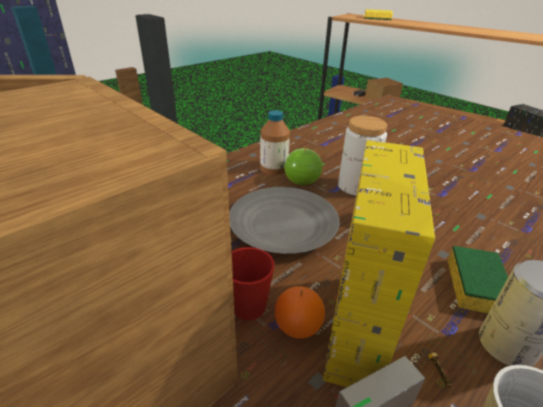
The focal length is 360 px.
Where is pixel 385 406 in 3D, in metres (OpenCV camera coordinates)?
(0.105, 0.187, 0.333)

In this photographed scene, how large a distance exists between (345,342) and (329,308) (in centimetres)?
13.5

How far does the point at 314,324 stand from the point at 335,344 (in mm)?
61

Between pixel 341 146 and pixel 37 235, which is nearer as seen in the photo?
pixel 37 235

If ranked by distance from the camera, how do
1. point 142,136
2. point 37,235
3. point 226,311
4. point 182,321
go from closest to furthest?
point 37,235
point 142,136
point 182,321
point 226,311

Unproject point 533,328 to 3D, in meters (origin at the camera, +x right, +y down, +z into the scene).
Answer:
(0.286, 0.137, 0.395)

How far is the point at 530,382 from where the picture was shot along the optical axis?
0.33 metres

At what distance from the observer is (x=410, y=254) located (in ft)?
0.95

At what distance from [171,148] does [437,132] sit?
0.97 metres

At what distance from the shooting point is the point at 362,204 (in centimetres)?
31.0

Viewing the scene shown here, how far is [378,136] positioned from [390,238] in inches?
16.84

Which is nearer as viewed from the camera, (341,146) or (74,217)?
(74,217)

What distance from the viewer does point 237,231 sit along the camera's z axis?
0.61 metres

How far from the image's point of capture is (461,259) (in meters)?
0.55

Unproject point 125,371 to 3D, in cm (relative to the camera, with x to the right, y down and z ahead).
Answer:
(-11.0, 12.7, 27.3)

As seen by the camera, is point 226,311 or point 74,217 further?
point 226,311

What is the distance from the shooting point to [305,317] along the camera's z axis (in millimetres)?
431

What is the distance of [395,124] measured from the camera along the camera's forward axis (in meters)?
1.08

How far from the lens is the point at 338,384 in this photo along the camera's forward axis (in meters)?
0.41

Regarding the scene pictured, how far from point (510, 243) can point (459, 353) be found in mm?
281

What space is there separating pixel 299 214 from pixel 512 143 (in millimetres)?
702

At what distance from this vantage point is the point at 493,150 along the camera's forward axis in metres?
0.95

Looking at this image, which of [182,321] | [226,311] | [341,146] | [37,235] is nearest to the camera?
[37,235]
